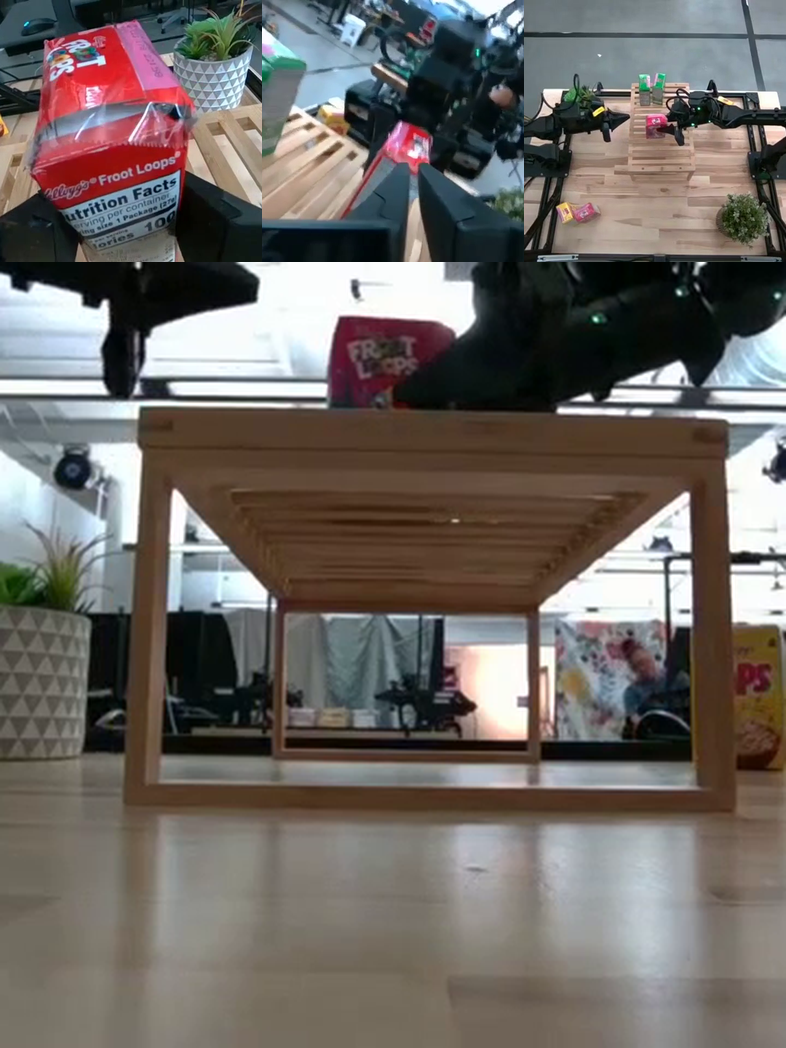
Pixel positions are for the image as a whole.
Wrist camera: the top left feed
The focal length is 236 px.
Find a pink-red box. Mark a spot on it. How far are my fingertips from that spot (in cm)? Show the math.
Where the fingertips would meet: pixel (126, 171), depth ~ 10.9 cm
Pink-red box: pixel (110, 124), depth ~ 5.7 cm
Ahead = object depth - fingertip depth = 5.7 - 10.9 = -5.2 cm
Right of the fingertips ~ -0.9 cm
Down from the fingertips ~ -2.0 cm
Total distance = sqrt(ahead**2 + right**2 + down**2) = sqrt((-5.2)**2 + (-0.9)**2 + (-2.0)**2) = 5.6 cm
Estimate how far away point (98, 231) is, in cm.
7.4
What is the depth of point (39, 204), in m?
0.066
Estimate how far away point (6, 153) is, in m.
0.241
